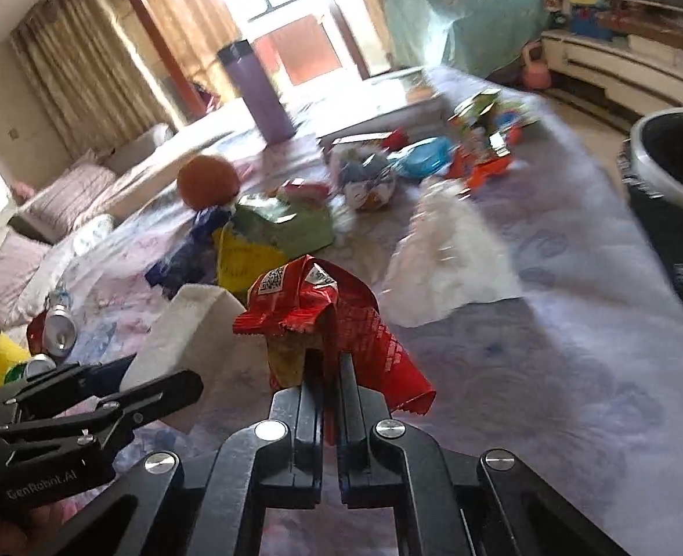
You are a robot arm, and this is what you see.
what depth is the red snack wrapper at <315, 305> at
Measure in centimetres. 12.1 centimeters
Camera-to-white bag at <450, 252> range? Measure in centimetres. 16.5 centimeters
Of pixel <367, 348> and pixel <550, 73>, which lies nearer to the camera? Pixel <367, 348>
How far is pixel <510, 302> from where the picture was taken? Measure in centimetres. 17.4 centimeters
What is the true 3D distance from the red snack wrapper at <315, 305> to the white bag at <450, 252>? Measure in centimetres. 7.8 centimeters
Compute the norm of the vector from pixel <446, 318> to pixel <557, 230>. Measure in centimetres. 9.1 centimeters
